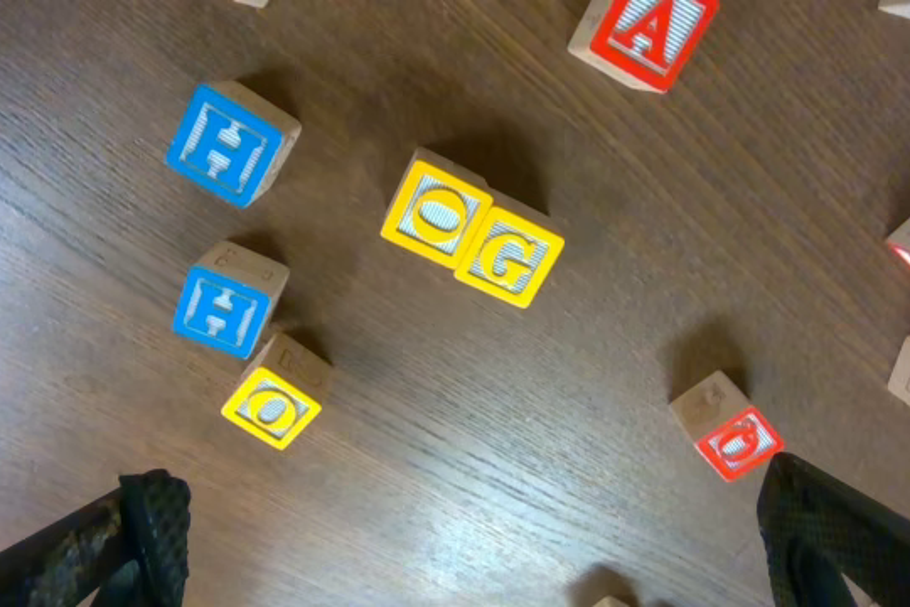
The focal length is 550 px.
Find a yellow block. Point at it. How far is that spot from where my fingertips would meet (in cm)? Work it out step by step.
Where the fingertips would meet: at (451, 498), depth ≈ 9.5 cm
Yellow block: at (514, 250), depth ≈ 19.8 cm
Ahead = object depth − fingertip depth = 19.8 − 9.5 = 10.3 cm
Right of the fingertips ≈ 2.2 cm
Down from the fingertips ≈ -5.3 cm
Distance = √(ahead² + right² + down²) = √(10.3² + 2.2² + (-5.3)²) = 11.8 cm
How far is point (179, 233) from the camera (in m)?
0.222
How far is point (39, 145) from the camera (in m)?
0.207
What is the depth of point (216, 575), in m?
0.299
